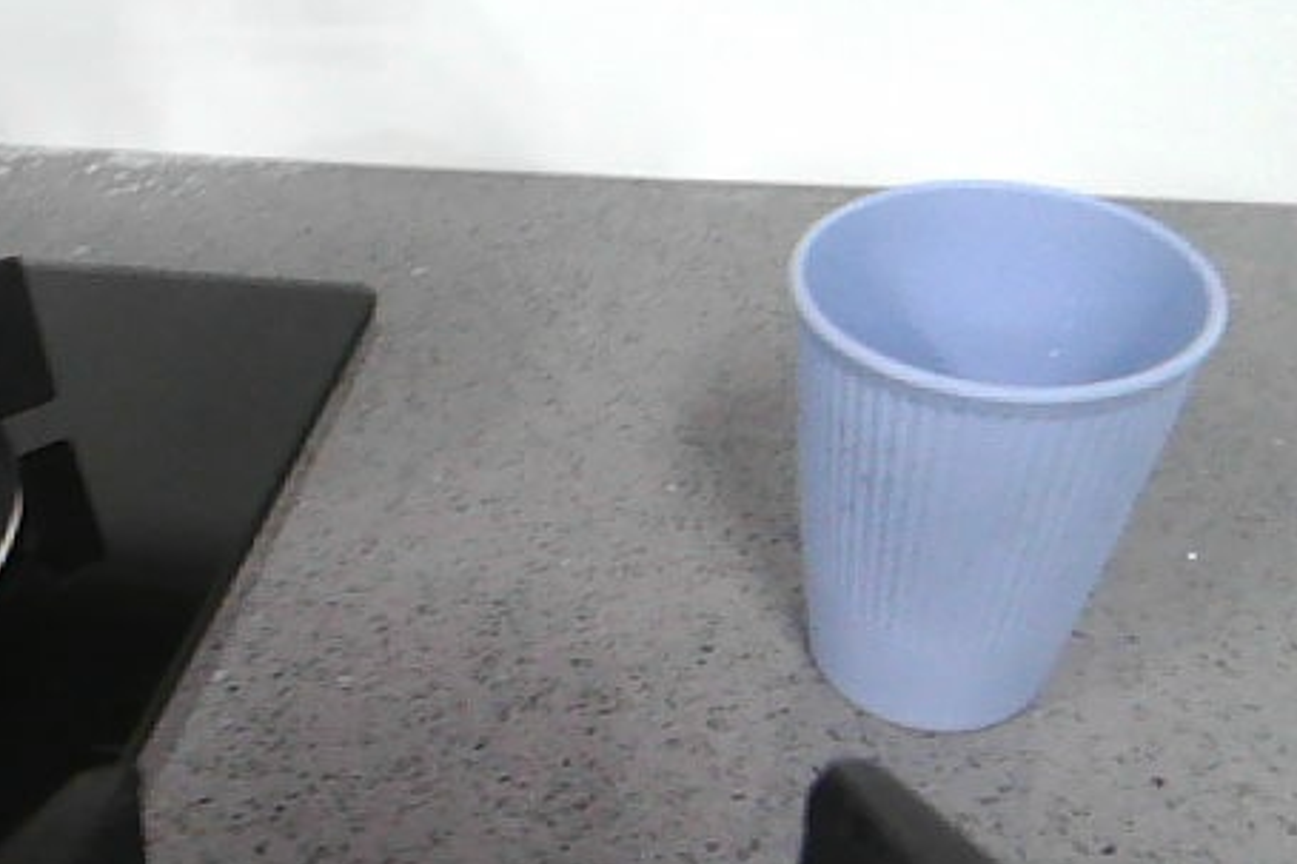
Determine whether the pale blue ribbed cup is wider than 9 cm.
no
What distance separates the pale blue ribbed cup from the camera (centimetres)? No need to be exact. Number only.
32
how long the pale blue ribbed cup in real life
In centimetres, please. No need to be exact. Number only.
12
